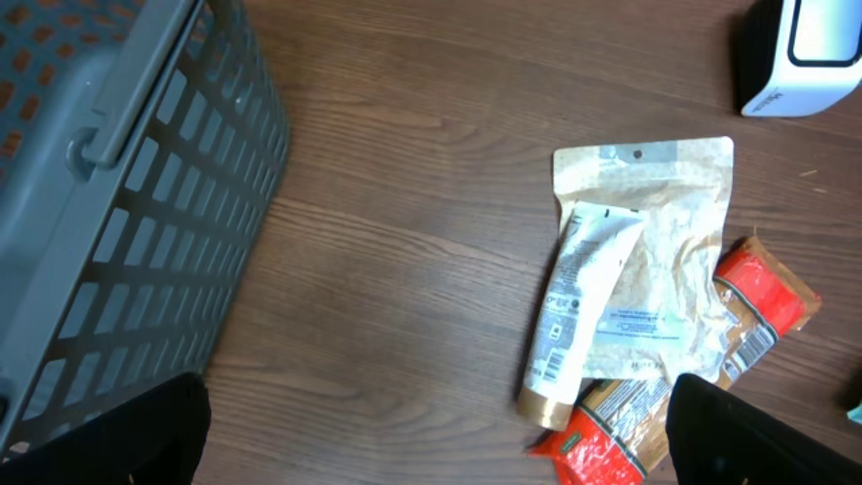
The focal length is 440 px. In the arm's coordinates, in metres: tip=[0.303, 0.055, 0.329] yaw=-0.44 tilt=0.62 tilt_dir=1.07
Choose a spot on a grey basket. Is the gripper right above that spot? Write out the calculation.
Grey basket: pixel (144, 119)
Spot straight below the gripper: (415, 333)
Gap right in the picture ≈ -0.121 m
Gap up in the picture ≈ 0.099 m
Picture right, in the arm's axes = (cos(yaw), sin(yaw)) = (cos(-0.44), sin(-0.44)) = (0.905, -0.426)
Picture up, in the arm's axes = (-sin(yaw), cos(yaw)) = (0.426, 0.905)
Move = gap right × picture right + gap up × picture up = -0.121 × (0.905, -0.426) + 0.099 × (0.426, 0.905) = (-0.067, 0.141) m
Target = tip + move = (0.303, 0.055) + (-0.067, 0.141) = (0.236, 0.196) m
Length of the move = √((-0.067)² + 0.141²) = 0.156 m
Lined up (within 0.02 m)? 0.156 ≥ 0.02, so no
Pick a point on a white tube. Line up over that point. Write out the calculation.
White tube: pixel (602, 231)
Spot straight below the gripper: (415, 333)
Gap right in the picture ≈ 0.172 m
Gap up in the picture ≈ 0.097 m
Picture right, in the arm's axes = (cos(yaw), sin(yaw)) = (cos(-0.44), sin(-0.44)) = (0.905, -0.426)
Picture up, in the arm's axes = (-sin(yaw), cos(yaw)) = (0.426, 0.905)
Move = gap right × picture right + gap up × picture up = 0.172 × (0.905, -0.426) + 0.097 × (0.426, 0.905) = (0.197, 0.015) m
Target = tip + move = (0.303, 0.055) + (0.197, 0.015) = (0.500, 0.070) m
Length of the move = √(0.197² + 0.015²) = 0.198 m
Already lined up (within 0.02 m)? 0.198 ≥ 0.02, so no
